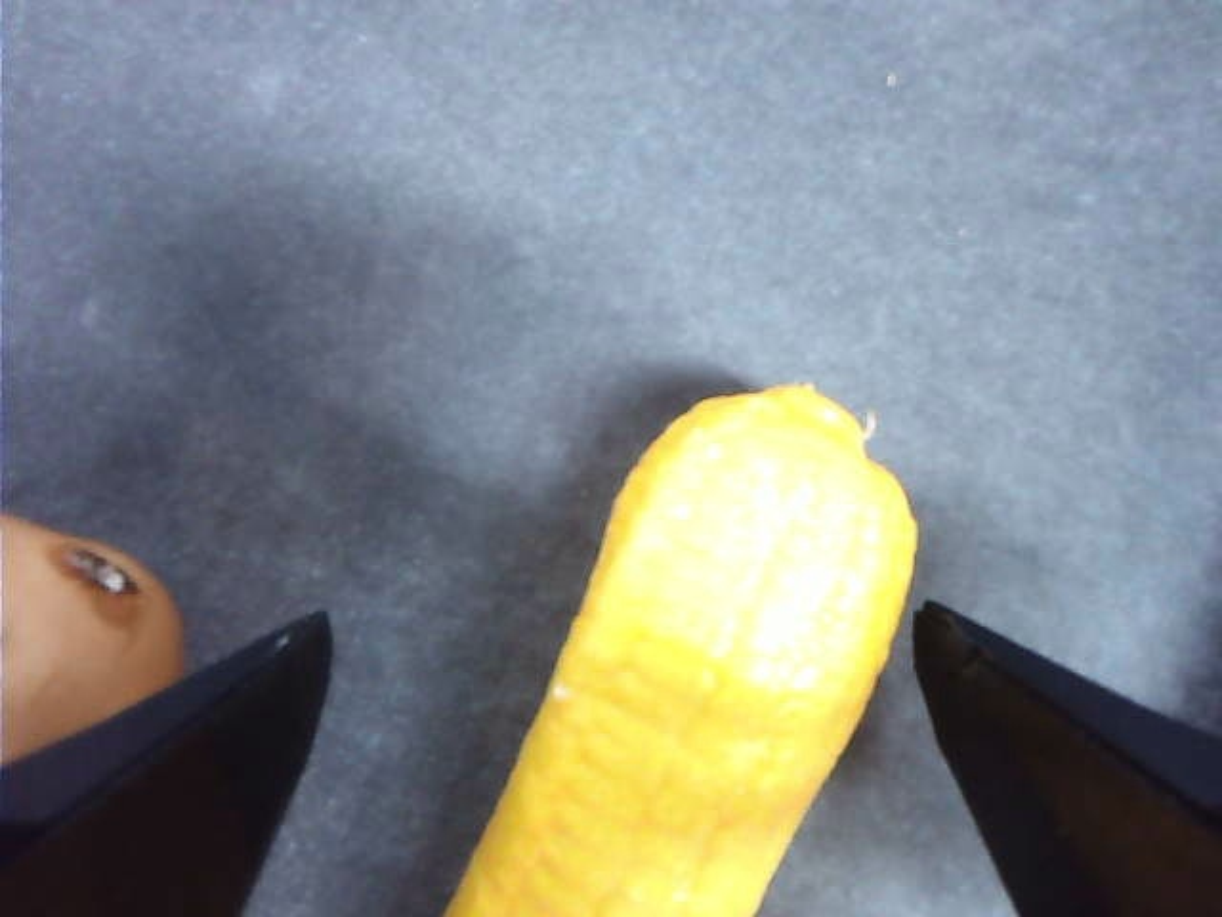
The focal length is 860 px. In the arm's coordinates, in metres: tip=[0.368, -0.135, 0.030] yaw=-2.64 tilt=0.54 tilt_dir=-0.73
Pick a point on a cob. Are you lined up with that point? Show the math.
Cob: pixel (716, 652)
Going straight down, the gripper lands at: (624, 635)
Offset right in the image ~ 0.016 m
Offset up in the image ~ -0.001 m
Image right, in the arm's axes = (cos(yaw), sin(yaw)) = (cos(-2.64), sin(-2.64)) = (-0.877, -0.481)
Image up, in the arm's axes = (-sin(yaw), cos(yaw)) = (0.481, -0.877)
Move = offset right * image right + offset up * image up = 0.016 * (-0.877, -0.481) + (-0.001) * (0.481, -0.877) = (-0.015, -0.007) m
Goal = tip + move = (0.368, -0.135) + (-0.015, -0.007) = (0.353, -0.142) m
Length of the move = sqrt((-0.015)**2 + (-0.007)**2) = 0.017 m
Lined up (within 0.02 m)? 0.017 < 0.02, so yes
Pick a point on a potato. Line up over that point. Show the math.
Potato: pixel (77, 640)
Going straight down, the gripper lands at: (624, 635)
Offset right in the image ~ -0.071 m
Offset up in the image ~ 0.001 m
Image right, in the arm's axes = (cos(yaw), sin(yaw)) = (cos(-2.64), sin(-2.64)) = (-0.877, -0.481)
Image up, in the arm's axes = (-sin(yaw), cos(yaw)) = (0.481, -0.877)
Move = offset right * image right + offset up * image up = -0.071 * (-0.877, -0.481) + 0.001 * (0.481, -0.877) = (0.063, 0.033) m
Goal = tip + move = (0.368, -0.135) + (0.063, 0.033) = (0.431, -0.102) m
Length of the move = sqrt(0.063**2 + 0.033**2) = 0.071 m
Lined up to begin with (within 0.02 m)? 0.071 >= 0.02, so no
